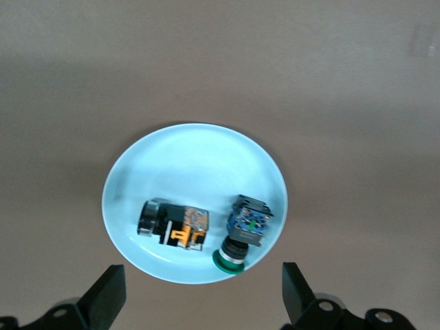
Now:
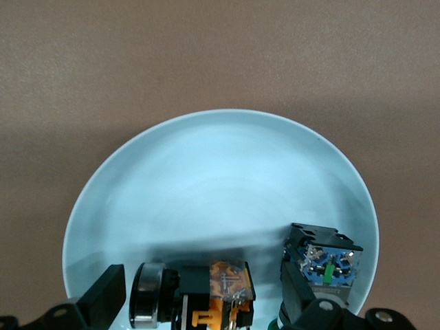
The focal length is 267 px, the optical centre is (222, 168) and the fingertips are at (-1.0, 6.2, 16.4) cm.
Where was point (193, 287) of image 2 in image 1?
[174, 217]
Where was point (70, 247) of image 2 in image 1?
[107, 190]
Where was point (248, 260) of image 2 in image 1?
[209, 210]
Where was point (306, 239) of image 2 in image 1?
[243, 204]
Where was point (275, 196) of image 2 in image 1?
[232, 177]
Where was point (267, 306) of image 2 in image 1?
[216, 241]
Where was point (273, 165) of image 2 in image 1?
[234, 159]
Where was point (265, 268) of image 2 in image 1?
[218, 217]
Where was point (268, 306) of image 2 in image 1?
[216, 241]
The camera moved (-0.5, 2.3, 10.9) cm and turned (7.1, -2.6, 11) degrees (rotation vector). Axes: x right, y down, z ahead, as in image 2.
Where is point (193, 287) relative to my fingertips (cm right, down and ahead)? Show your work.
Same point in image 1: (174, 217)
Lens distortion: small
With the camera's turn undone = (174, 217) rotated by (-7.1, 2.6, -11) degrees = (199, 259)
Parallax in y = 259 - 287 = -28 px
Pixels from centre = 259 - 168 = 91 px
Depth = (focal length * move down - pixels from centre * move ahead) / parallax = (267 * 2.3 - 91 * 10.9) / (-28) = (614.1 - 991.9) / (-28) = -377.8 / (-28) = 13.5 cm
Right of the camera = (x - centre x) * depth / focal length = (193 - 222) * 13.5 / 267 = -1.5 cm
Down from the camera = (y - centre y) * depth / focal length = (287 - 168) * 13.5 / 267 = 6.0 cm
From the fingertips = (right, down, depth) - fingertips = (-1.5, 6.0, 13.5) - (-1.0, 6.2, 16.4) = (-0.5, -0.2, -2.9) cm
Between the fingers? maybe
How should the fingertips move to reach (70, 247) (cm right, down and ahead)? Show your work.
Same point in image 1: (107, 190)
Lens distortion: small
With the camera's turn undone = (107, 190) rotated by (-7.1, 2.6, -11) degrees = (128, 244)
Parallax in x = 128 - 70 = 58 px
Pixels from centre = 128 - 222 = -94 px
Depth = (focal length * move right - pixels from centre * move ahead) / parallax = (267 * (-0.5) - (-94) * 10.9) / 58 = (-133.5 - (-1024.6)) / 58 = 891.1 / 58 = 15.4 cm
Right of the camera = (x - centre x) * depth / focal length = (70 - 222) * 15.4 / 267 = -8.8 cm
Down from the camera = (y - centre y) * depth / focal length = (247 - 168) * 15.4 / 267 = 4.6 cm
From the fingertips = (right, down, depth) - fingertips = (-8.8, 4.6, 15.4) - (-1.0, 6.2, 16.4) = (-7.8, -1.6, -1.0) cm
Between the fingers? no
